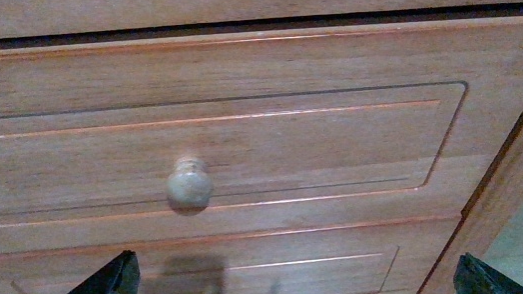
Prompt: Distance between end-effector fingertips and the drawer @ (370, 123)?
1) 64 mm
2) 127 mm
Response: 2)

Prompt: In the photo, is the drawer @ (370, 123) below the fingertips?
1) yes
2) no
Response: 2)

